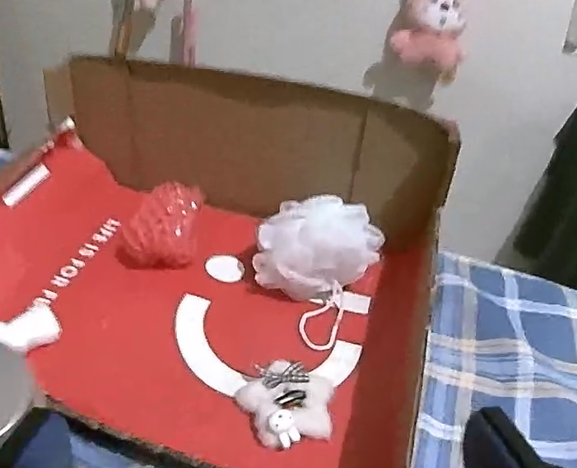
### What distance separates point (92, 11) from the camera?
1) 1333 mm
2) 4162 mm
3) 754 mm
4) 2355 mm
1) 1333 mm

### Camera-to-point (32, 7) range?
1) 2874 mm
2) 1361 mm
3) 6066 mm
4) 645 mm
2) 1361 mm

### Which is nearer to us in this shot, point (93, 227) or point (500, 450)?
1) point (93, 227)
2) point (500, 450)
2) point (500, 450)

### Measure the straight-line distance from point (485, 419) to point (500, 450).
9 mm

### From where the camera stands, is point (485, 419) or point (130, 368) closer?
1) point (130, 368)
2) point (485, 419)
2) point (485, 419)

